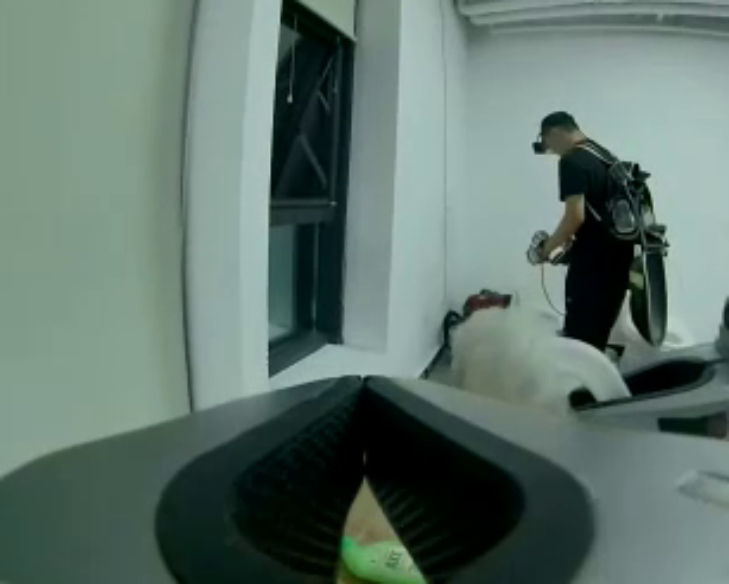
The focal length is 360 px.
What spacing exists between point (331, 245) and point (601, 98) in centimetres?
226.6

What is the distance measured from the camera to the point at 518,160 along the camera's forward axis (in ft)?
7.89

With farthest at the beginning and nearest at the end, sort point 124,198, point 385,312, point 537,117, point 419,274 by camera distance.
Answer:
point 537,117
point 419,274
point 385,312
point 124,198

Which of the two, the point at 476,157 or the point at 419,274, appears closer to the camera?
the point at 419,274

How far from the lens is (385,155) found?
1.39 metres

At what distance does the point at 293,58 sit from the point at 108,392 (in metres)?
1.32

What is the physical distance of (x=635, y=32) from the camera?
5.860ft

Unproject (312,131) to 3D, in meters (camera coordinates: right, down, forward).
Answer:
(-0.239, -0.708, 1.469)

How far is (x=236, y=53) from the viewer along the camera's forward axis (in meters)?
0.64

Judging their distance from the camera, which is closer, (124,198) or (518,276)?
(124,198)

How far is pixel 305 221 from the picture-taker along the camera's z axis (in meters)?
1.40

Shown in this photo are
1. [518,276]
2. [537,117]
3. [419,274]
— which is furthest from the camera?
[518,276]

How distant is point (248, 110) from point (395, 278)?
1041 mm

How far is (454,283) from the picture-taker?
2612 mm

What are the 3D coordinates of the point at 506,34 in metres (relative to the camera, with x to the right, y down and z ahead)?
(1.114, -1.923, 2.149)

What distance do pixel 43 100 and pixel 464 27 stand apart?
2650 mm

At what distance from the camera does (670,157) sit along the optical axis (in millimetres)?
1983

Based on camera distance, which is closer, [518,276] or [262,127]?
[262,127]

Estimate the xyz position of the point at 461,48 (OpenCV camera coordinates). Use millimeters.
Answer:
(707, -1703, 2097)

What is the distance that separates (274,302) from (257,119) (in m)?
1.09

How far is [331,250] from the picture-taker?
63.16 inches

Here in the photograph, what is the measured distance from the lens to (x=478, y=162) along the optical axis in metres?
2.52

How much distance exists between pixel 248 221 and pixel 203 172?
0.554ft
